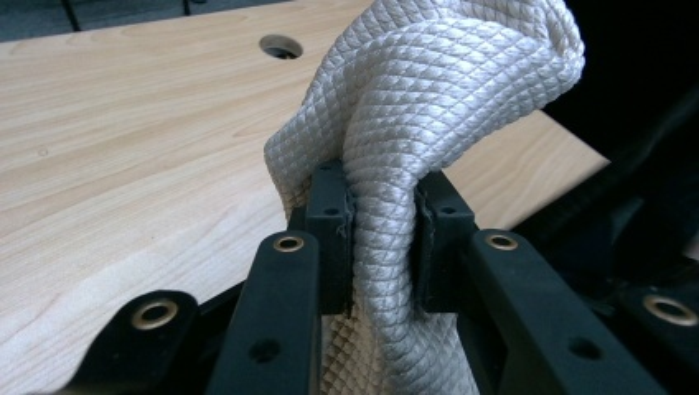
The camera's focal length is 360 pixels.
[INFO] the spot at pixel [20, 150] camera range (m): 0.246
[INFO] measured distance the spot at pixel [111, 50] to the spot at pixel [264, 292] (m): 0.369
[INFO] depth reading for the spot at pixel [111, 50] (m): 0.328
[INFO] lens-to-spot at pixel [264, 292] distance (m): 0.061
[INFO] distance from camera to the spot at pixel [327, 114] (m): 0.104
